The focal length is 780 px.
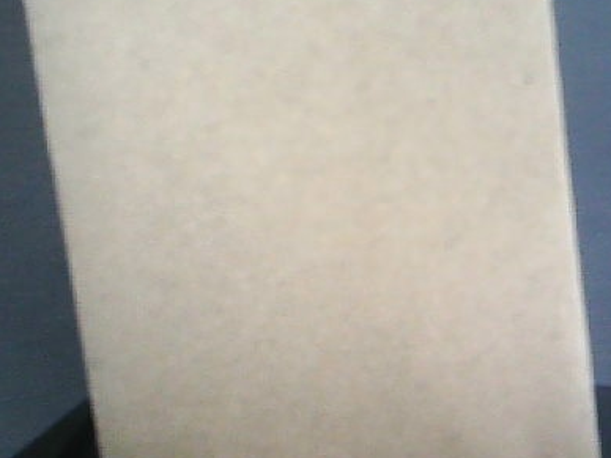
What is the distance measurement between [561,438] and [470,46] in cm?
4.0

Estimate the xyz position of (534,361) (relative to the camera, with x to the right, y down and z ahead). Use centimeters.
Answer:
(2.3, 1.3, 7.6)

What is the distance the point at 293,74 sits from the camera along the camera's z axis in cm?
7.7

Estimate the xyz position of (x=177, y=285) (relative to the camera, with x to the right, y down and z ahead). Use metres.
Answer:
(-0.013, 0.006, 0.078)

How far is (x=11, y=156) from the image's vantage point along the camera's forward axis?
289 mm

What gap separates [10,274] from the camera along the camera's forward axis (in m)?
0.286

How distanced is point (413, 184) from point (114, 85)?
3.1cm

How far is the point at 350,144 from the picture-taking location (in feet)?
0.250

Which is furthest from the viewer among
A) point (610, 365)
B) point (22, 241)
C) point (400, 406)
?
point (610, 365)

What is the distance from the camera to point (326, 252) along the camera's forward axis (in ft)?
0.250

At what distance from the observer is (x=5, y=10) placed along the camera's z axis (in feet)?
0.961

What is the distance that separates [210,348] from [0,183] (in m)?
0.234

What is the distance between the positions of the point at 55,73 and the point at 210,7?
0.055 ft

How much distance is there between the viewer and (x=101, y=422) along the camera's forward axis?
0.080 m

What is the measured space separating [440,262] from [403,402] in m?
0.014

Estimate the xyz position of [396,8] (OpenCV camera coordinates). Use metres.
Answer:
(0.009, -0.022, 0.076)

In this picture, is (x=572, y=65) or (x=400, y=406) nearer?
(x=400, y=406)

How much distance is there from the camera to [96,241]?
0.261 ft

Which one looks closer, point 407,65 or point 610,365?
point 407,65

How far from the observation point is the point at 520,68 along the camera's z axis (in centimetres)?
7.8

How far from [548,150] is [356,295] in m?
0.025

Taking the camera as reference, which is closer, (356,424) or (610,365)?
(356,424)

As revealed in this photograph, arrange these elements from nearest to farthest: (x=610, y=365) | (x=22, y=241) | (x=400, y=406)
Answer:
(x=400, y=406)
(x=22, y=241)
(x=610, y=365)
